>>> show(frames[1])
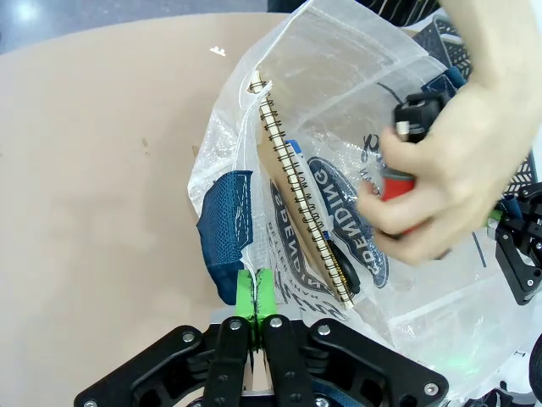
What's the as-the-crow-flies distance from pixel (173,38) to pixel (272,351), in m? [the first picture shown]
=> 0.385
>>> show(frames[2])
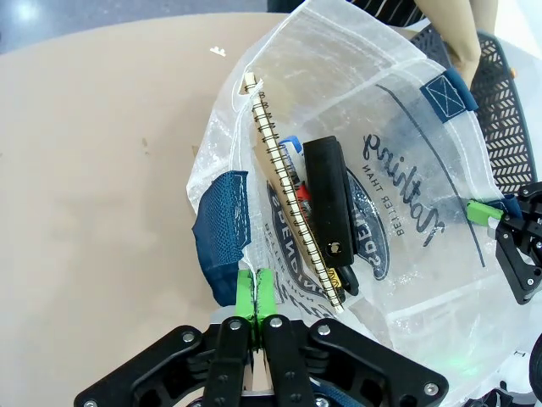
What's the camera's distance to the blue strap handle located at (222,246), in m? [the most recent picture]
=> 0.150
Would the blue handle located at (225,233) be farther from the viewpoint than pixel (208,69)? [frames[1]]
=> no
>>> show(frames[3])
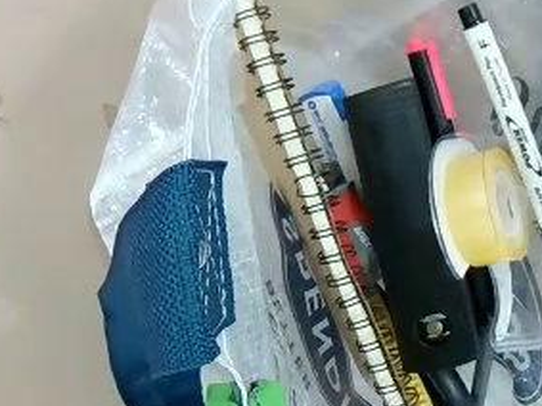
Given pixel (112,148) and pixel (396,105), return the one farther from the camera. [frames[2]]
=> pixel (112,148)
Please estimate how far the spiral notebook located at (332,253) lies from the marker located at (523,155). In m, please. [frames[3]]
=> 0.097
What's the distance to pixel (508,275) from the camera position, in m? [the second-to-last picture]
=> 0.193
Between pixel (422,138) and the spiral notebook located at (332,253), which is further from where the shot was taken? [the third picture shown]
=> pixel (422,138)
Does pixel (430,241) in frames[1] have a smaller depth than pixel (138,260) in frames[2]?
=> yes
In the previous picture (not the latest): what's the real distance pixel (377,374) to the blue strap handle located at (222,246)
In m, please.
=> 0.095
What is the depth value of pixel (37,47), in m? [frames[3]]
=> 0.341
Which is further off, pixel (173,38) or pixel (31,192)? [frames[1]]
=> pixel (173,38)
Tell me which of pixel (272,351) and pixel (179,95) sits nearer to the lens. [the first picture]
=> pixel (272,351)
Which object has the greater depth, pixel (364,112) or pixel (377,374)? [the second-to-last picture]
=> pixel (364,112)
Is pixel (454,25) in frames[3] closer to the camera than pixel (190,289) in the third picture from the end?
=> yes
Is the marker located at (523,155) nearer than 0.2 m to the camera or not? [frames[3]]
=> no
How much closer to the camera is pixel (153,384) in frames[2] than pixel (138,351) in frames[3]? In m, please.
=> 0.068
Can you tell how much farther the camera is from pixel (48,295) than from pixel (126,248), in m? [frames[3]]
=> 0.174
